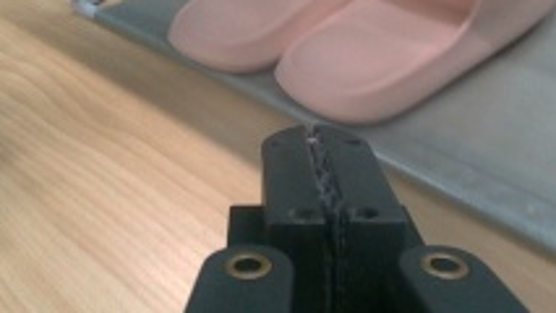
depth at the spot at pixel x=118, y=267 (centimeters) = 30.0
the spot at pixel x=19, y=110/the spot at pixel x=468, y=139 closer to camera = spot at pixel x=468, y=139
camera distance difference the spot at pixel x=134, y=37 vs the spot at pixel x=421, y=288 (centimeters) = 37.5
the spot at pixel x=452, y=22 observed depth (centimeters) = 36.7
the spot at pixel x=168, y=66 depth value (centimeters) = 41.6
the spot at pixel x=19, y=110 to the spot at pixel x=452, y=22 dist (centimeters) = 30.4
